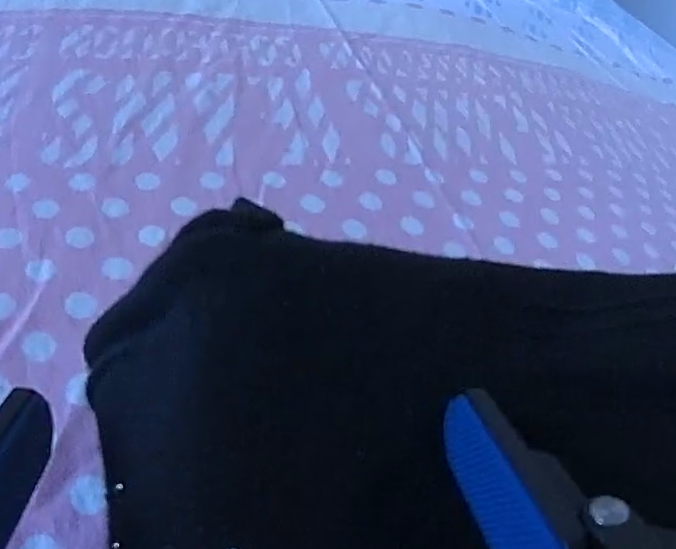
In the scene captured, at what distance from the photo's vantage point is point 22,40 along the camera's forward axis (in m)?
0.250

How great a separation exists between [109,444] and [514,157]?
0.245m

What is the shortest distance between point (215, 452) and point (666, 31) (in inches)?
81.59

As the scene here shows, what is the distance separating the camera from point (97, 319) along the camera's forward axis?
0.156 metres

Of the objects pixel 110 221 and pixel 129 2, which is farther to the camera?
pixel 129 2

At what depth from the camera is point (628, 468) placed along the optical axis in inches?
6.07

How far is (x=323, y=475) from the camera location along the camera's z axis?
12.8cm

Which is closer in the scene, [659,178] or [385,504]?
[385,504]

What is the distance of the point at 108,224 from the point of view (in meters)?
0.183

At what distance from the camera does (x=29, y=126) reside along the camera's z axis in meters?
0.206

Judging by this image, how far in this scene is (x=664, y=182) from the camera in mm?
330

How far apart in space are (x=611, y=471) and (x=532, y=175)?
169 millimetres

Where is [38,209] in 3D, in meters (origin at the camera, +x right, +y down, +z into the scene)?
(-0.105, -0.023, 0.178)

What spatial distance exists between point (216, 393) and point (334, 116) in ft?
0.584

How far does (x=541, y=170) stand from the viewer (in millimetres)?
285

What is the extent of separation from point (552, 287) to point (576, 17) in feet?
1.871

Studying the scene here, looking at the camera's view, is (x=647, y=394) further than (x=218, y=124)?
No

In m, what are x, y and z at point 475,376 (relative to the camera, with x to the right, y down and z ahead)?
(0.041, 0.030, 0.162)

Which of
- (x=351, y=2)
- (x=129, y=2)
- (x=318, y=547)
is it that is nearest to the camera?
(x=318, y=547)

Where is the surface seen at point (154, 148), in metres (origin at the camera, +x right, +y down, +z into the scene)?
(-0.074, -0.052, 0.218)

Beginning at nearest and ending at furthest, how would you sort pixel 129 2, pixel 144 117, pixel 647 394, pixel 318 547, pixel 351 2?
pixel 318 547 < pixel 647 394 < pixel 144 117 < pixel 129 2 < pixel 351 2

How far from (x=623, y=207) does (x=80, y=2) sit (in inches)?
13.58

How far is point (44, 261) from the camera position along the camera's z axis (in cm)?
16.4
